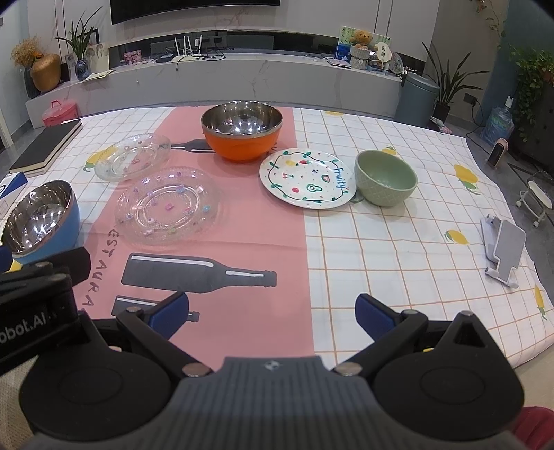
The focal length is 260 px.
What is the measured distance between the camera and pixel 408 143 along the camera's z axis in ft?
1.676

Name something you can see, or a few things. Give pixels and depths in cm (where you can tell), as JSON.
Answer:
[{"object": "pale green bowl", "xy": [385, 177], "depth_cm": 37.0}, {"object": "orange-sided steel bowl", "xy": [242, 133]}, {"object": "white fruit-painted plate", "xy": [308, 178], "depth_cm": 37.4}, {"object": "counter", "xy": [398, 249], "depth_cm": 30.7}]

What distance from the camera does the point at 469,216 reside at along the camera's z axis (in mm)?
365

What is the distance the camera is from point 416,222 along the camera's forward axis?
341 mm

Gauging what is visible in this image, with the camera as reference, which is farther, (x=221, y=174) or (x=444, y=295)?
(x=221, y=174)

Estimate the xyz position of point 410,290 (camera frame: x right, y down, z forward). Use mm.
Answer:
(160, 66, 268)

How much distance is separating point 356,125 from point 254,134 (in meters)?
0.315

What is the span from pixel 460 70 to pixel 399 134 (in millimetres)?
1741

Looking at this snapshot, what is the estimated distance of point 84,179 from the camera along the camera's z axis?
0.361 meters

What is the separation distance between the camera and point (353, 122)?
54.3 centimetres

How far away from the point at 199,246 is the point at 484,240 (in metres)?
0.434

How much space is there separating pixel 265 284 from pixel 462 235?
320 millimetres

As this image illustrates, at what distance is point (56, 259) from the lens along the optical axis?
8.8cm

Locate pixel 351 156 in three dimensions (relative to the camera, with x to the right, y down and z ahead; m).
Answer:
(0.141, -0.141, 0.439)

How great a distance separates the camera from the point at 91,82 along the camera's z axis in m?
1.288

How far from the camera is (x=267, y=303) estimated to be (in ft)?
0.824

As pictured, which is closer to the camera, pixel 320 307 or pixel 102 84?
pixel 320 307
